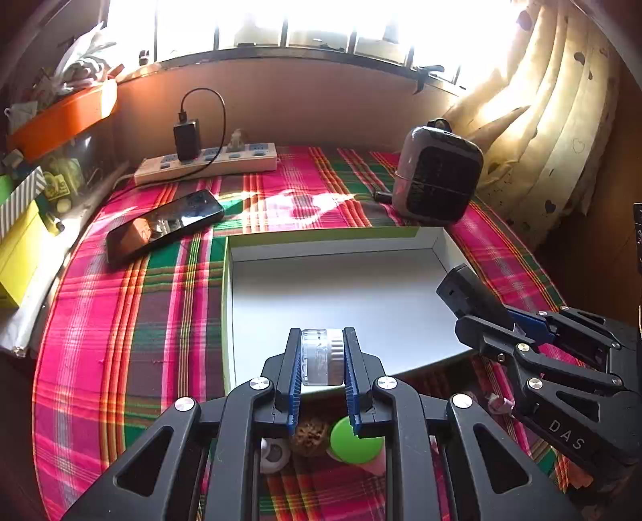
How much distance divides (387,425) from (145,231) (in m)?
0.30

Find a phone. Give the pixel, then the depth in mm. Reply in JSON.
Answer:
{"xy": [165, 226], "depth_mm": 249}

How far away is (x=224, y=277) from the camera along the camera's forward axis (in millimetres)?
183

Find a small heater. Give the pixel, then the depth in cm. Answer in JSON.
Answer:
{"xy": [437, 176], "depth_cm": 27.1}

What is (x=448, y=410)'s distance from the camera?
6.3 centimetres

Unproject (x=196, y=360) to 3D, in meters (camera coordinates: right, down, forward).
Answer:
(-0.098, 0.070, 0.169)

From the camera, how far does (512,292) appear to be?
0.861 feet

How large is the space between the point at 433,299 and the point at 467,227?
7.78 inches

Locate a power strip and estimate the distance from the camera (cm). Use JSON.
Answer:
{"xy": [230, 164], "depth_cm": 35.0}

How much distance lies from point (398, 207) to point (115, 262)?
0.36 m

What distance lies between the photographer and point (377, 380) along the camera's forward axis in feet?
0.26

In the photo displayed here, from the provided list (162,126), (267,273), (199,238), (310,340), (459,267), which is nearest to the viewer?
(310,340)

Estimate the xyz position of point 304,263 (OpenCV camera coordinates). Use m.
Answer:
(-0.016, -0.009, 0.247)

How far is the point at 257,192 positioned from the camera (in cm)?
32.9

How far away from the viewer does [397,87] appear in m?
0.41

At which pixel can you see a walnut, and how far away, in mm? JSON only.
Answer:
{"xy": [309, 437], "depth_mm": 124}

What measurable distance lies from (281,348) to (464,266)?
14.6 cm

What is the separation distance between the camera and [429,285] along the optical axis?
24.9 cm

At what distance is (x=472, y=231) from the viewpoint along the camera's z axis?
34.6cm

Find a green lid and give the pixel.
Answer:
(353, 441)

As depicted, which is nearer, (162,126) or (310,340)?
(310,340)

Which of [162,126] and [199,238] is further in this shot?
[162,126]
